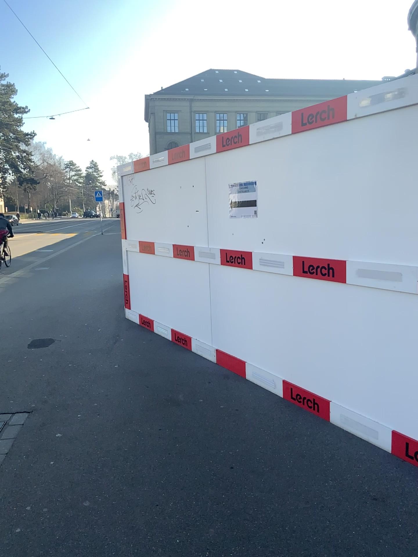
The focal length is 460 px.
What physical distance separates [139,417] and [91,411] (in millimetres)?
406

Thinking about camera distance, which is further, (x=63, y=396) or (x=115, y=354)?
(x=115, y=354)

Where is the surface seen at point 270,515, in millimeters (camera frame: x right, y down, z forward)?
(300, 1180, 2240)

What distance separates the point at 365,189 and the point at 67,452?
2470mm

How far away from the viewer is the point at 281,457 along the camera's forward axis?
2.77 metres

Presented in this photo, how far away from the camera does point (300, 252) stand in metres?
3.30

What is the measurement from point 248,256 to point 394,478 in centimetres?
197

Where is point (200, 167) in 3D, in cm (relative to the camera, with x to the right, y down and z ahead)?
(-7, -100, 440)

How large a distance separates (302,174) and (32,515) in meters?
2.60

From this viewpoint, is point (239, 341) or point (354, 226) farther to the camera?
point (239, 341)

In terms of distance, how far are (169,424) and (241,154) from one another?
2182mm

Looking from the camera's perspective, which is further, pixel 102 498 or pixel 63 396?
pixel 63 396

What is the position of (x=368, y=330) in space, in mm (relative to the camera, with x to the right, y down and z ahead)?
(985, 360, 2848)

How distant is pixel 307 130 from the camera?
3.11 m

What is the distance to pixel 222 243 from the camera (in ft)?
13.8

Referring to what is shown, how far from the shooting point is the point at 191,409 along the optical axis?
348 centimetres

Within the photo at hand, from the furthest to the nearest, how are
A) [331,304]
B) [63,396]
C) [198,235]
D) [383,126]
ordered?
1. [198,235]
2. [63,396]
3. [331,304]
4. [383,126]

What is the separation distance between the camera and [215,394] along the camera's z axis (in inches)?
147

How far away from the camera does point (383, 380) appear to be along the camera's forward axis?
280 centimetres

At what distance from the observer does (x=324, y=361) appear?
10.6 ft

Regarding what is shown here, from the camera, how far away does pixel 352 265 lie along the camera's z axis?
2.89 m

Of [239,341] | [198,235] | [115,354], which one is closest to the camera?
[239,341]

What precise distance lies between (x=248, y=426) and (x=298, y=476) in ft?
2.08
